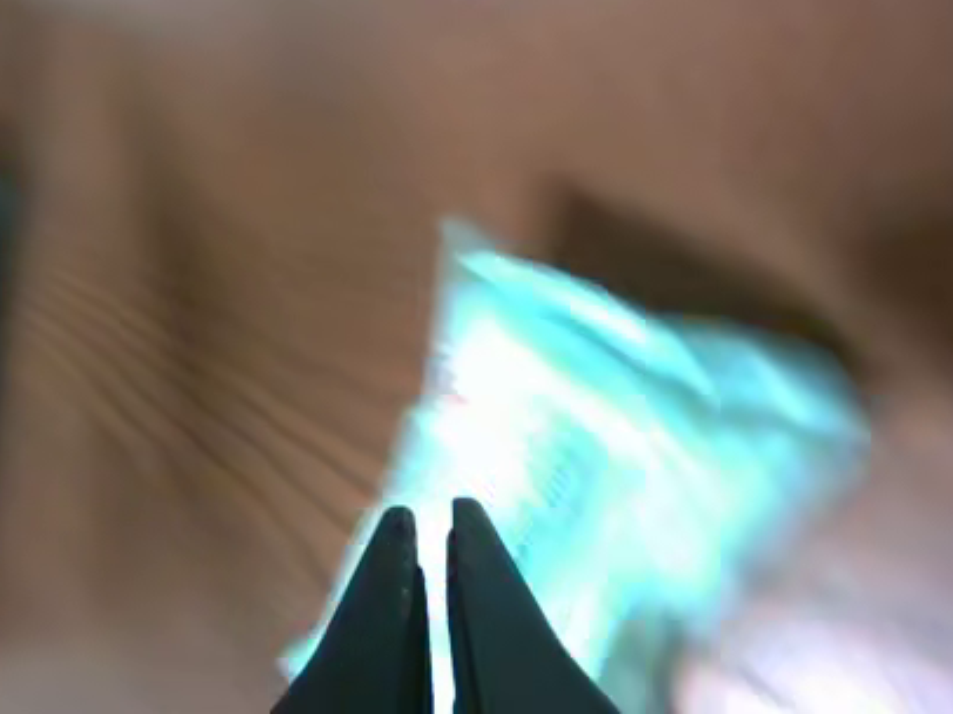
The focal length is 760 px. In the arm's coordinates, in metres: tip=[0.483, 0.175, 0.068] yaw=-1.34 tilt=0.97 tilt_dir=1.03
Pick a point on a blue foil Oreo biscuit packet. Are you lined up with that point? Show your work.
Blue foil Oreo biscuit packet: at (646, 435)
Going straight down, the gripper lands at: (694, 523)
Error right in the image ≈ -0.009 m
Error up in the image ≈ 0.017 m
Image right, in the arm's axes = (cos(yaw), sin(yaw)) = (cos(-1.34), sin(-1.34)) = (0.229, -0.973)
Image up, in the arm's axes = (-sin(yaw), cos(yaw)) = (0.973, 0.229)
Move = error right × image right + error up × image up = -0.009 × (0.229, -0.973) + 0.017 × (0.973, 0.229) = (0.014, 0.013) m
Target = tip + move = (0.483, 0.175) + (0.014, 0.013) = (0.497, 0.188) m
Distance to move = √(0.014² + 0.013²) = 0.019 m
Lined up (within 0.02 m)? 0.019 < 0.02, so yes
